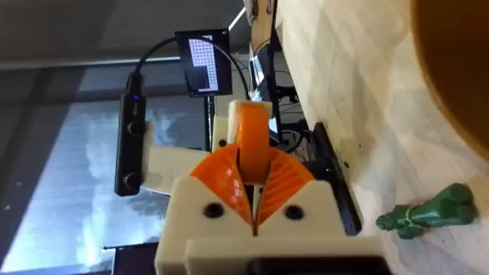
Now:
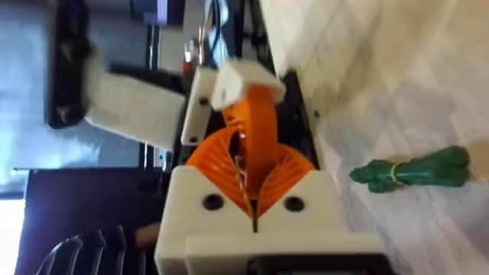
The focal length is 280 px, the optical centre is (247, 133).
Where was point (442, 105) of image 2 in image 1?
[438, 145]
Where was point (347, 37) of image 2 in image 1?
[355, 91]
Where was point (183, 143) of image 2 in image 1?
hidden
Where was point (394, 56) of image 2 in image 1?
[393, 104]
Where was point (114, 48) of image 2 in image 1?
[179, 124]
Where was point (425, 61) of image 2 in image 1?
[416, 106]
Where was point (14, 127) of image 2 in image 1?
[104, 206]
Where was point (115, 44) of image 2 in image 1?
[179, 121]
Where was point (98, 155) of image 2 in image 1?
hidden
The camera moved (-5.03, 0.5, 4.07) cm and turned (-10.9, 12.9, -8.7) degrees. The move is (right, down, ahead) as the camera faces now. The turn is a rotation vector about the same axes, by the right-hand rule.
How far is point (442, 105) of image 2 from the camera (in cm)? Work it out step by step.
Match in image 1: (438, 145)
Lens distortion: small
With the camera's turn undone = (438, 145) rotated by (10.9, -12.9, 8.7) degrees = (357, 114)
Shift in x = 357 − 442 = -85 px
Pixels from centre = 357 − 247 = 110 px
Depth = (focal length × move right − pixels from centre × move ahead) ÷ shift = (280 × (-5.03) − 110 × 4.07) ÷ (-85) = (-1408.4 − 447.7) ÷ (-85) = -1856.1 ÷ (-85) = 21.8 cm
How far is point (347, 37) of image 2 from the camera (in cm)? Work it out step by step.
Match in image 1: (355, 91)
Lens distortion: small
With the camera's turn undone = (355, 91) rotated by (10.9, -12.9, 8.7) degrees = (299, 51)
Shift in x = 299 − 347 = -48 px
Pixels from centre = 299 − 247 = 52 px
Depth = (focal length × move right − pixels from centre × move ahead) ÷ shift = (280 × (-5.03) − 52 × 4.07) ÷ (-48) = (-1408.4 − 211.64) ÷ (-48) = -1620.04 ÷ (-48) = 33.8 cm
